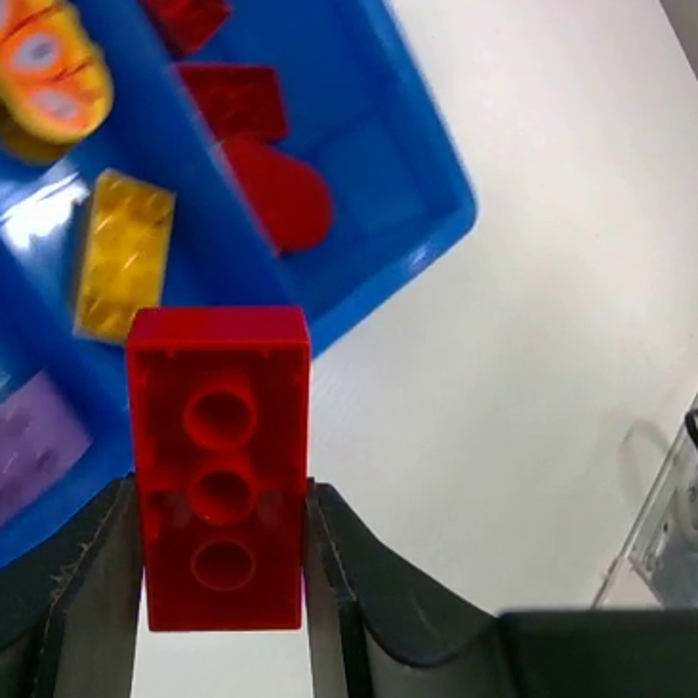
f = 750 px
**Question:** Sliding the red lego at 218,376 straight sideways out of the frame, which way is the longer trip, left or right?
**Answer:** Right

**Question:** Relative to the red lego at 218,376, is the camera's pointing error a leftward one?
**Answer:** No

